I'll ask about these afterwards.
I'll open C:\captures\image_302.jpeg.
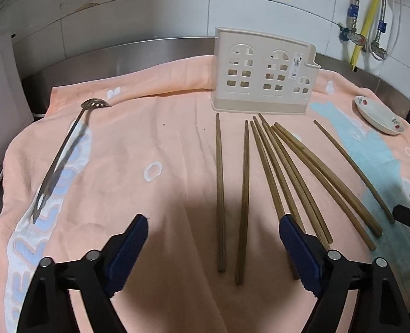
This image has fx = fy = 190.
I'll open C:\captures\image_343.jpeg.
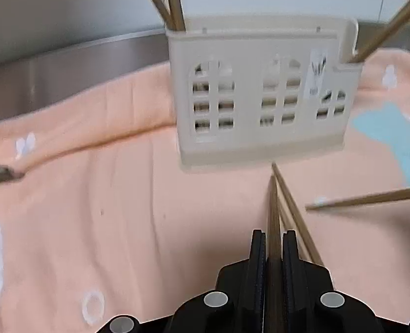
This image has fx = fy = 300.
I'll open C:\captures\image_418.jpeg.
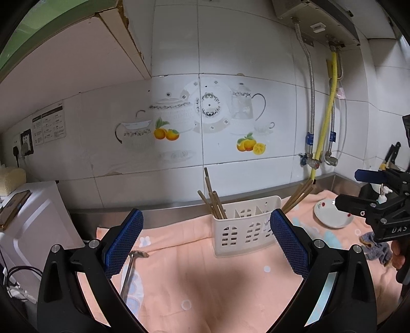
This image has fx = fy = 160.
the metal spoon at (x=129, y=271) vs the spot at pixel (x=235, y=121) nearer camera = The metal spoon at (x=129, y=271)
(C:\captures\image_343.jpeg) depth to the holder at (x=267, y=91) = 0.262 metres
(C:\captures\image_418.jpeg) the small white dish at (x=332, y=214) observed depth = 0.459 metres
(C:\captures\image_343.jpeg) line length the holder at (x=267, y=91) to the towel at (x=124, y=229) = 0.176 metres
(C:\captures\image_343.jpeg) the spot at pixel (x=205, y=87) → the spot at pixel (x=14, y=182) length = 0.234 metres
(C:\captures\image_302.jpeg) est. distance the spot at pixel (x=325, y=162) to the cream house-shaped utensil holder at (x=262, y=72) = 0.170 metres
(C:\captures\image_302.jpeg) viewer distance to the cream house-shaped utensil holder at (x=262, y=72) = 0.262 metres
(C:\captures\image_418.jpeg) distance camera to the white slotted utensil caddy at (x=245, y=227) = 0.349 metres
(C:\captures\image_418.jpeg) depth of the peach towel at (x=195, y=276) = 0.319 metres
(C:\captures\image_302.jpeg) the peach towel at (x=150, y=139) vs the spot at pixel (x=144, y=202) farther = The peach towel at (x=150, y=139)
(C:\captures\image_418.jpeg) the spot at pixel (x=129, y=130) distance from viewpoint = 0.365 metres
